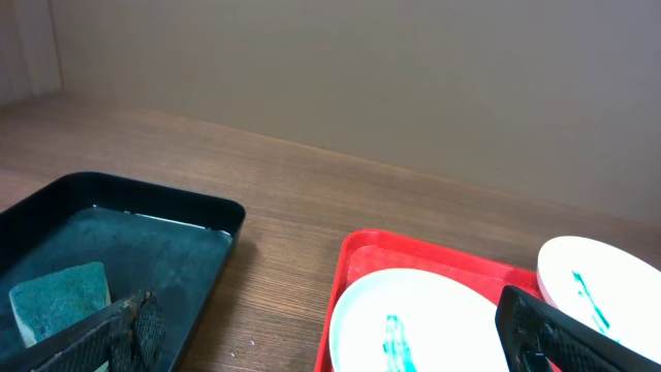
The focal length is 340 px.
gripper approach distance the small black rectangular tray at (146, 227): 218 millimeters.
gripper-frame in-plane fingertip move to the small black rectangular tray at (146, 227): Left 190 millimeters, then down 116 millimeters.
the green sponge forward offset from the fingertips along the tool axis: 99 millimeters.
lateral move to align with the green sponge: Left 185 millimeters.
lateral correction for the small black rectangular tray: Left 190 millimeters.
